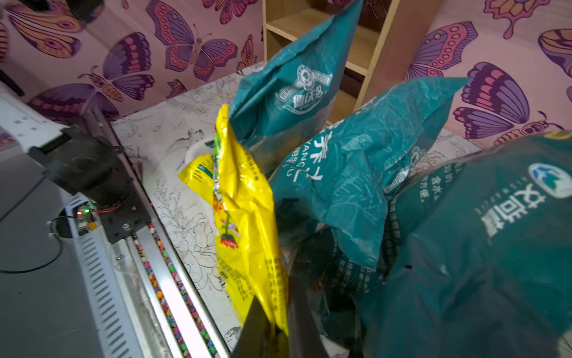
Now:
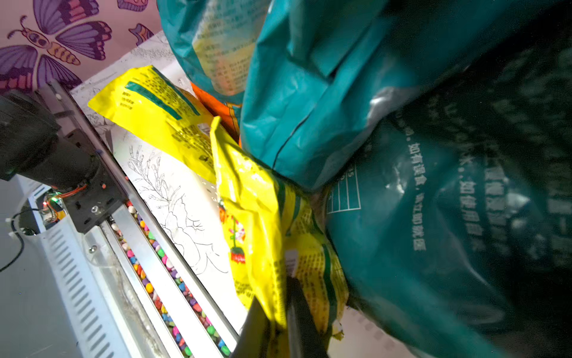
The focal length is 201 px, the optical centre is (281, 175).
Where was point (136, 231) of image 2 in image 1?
[154, 248]
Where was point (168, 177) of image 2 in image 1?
[185, 210]
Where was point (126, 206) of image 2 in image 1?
[148, 227]
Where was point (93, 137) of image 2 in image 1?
[127, 165]
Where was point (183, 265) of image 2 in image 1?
[188, 280]
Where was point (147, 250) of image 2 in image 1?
[161, 264]
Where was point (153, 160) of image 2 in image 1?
[174, 193]
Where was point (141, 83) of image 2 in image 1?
[205, 167]
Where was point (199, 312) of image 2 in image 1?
[196, 318]
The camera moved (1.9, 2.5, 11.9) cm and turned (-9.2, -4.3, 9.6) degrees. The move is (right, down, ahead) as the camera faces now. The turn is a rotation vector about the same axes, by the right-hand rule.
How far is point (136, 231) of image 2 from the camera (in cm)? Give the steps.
In image 1: (154, 248)
Lens distortion: small
Without the rotation = (154, 248) rotated by (9.2, 4.3, -9.6) degrees = (190, 228)
Disparity in x = 190 − 136 = 54 px
Pixels from centre = 190 − 281 = -91 px
Depth = (focal length × move right − pixels from centre × move ahead) / disparity = (201 × 1.9 − (-91) × 11.9) / 54 = (381.9 − (-1082.9)) / 54 = 1464.8 / 54 = 27.1 cm
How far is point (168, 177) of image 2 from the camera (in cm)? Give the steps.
In image 1: (185, 210)
Lens distortion: small
Without the rotation = (185, 210) rotated by (9.2, 4.3, -9.6) degrees = (209, 190)
Disparity in x = 209 − 168 = 41 px
Pixels from centre = 209 − 281 = -72 px
Depth = (focal length × move right − pixels from centre × move ahead) / disparity = (201 × 1.9 − (-72) × 11.9) / 41 = (381.9 − (-856.8)) / 41 = 1238.7 / 41 = 30.2 cm
